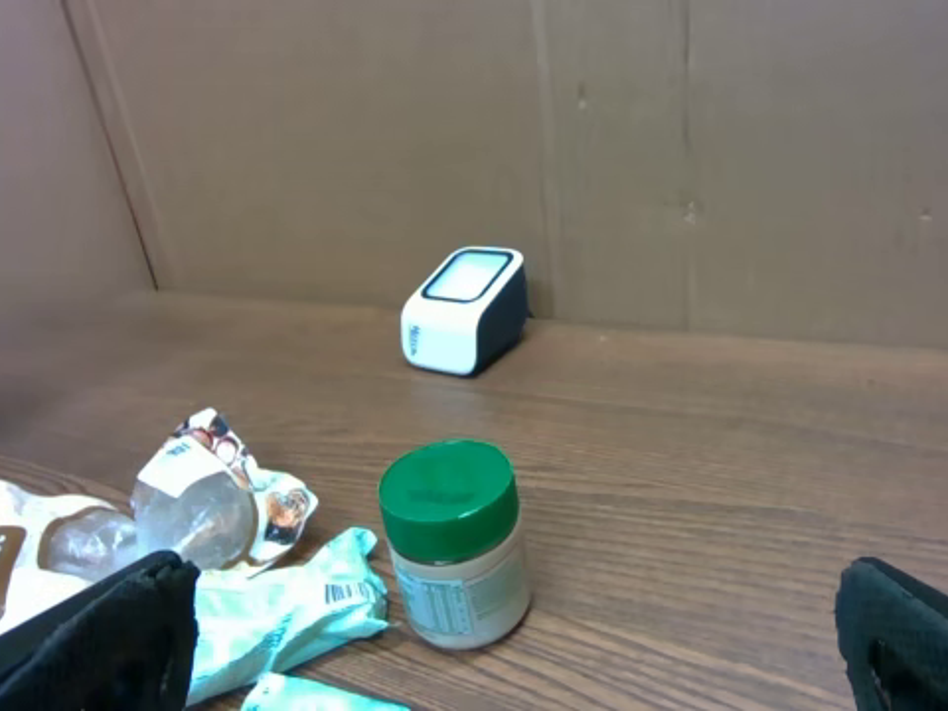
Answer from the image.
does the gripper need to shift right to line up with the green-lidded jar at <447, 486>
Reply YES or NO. NO
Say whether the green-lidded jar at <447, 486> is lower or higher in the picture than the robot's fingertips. In the picture, the green-lidded jar at <447, 486> appears higher than the robot's fingertips.
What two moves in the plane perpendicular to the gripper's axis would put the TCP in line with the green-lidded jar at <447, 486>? It's 4.1 centimetres to the left and 11.2 centimetres down.
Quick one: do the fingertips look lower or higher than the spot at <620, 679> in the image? The fingertips are higher in the image.
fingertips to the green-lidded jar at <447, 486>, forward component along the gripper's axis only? That'd be 17.7 centimetres.
